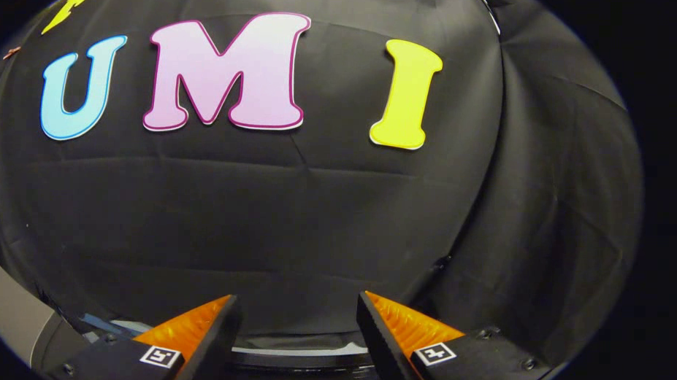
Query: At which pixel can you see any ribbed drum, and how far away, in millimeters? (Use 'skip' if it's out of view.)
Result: skip
Query: Tell me how far into the scene the square marker seen at <161, 357> sits, measured from the camera. (Use 'skip' if it's out of view.)
Result: 45 millimetres
